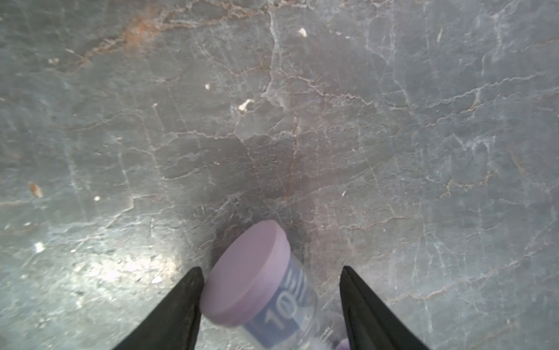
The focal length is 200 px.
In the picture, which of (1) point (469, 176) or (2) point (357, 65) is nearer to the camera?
(2) point (357, 65)

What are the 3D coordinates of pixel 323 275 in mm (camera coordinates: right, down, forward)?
(26, 54, 121)

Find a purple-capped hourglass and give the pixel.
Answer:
(248,274)

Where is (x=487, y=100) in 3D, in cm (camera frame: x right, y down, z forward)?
(13.5, -4.5, 13.4)

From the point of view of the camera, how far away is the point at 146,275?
0.328ft

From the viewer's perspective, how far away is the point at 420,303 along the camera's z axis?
0.454ft

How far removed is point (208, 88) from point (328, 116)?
0.064 m

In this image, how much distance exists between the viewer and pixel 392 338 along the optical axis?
0.065 metres

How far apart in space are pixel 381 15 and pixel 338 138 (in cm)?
6.8

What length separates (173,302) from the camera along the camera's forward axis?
7.6cm

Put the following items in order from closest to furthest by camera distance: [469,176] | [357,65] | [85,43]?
1. [85,43]
2. [357,65]
3. [469,176]

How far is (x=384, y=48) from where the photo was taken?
0.377 feet

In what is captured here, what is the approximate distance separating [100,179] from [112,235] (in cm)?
2.5

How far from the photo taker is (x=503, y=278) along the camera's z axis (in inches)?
6.00

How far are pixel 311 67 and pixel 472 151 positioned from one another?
119 mm

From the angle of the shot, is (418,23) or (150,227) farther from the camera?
(418,23)

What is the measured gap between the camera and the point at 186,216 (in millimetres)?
101

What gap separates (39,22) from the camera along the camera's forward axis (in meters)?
0.079
